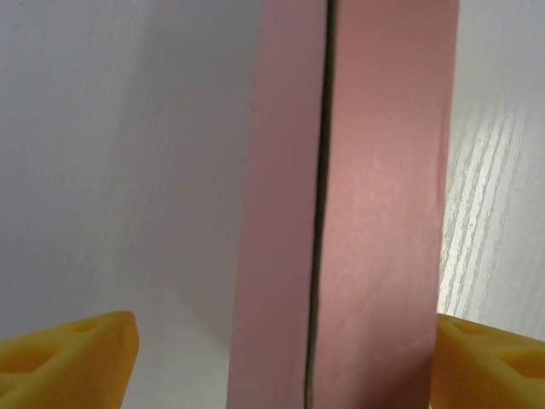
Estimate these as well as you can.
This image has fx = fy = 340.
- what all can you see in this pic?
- a long pinkish-red box-like object with a dark gap along it, a pale wood-grain surface, and two yellow-orange gripper fingers.
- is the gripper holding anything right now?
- it doesn't look like it's gripping anything, though the right finger is right up against the edge of a pinkish-red object.
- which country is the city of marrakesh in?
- marrakesh is in morocco.
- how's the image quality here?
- a bit soft and grainy, with dull lighting
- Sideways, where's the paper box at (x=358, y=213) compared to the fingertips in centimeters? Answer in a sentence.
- The lateral shift required before the jaws line up with the paper box at (x=358, y=213) is 1.7 centimetres right.
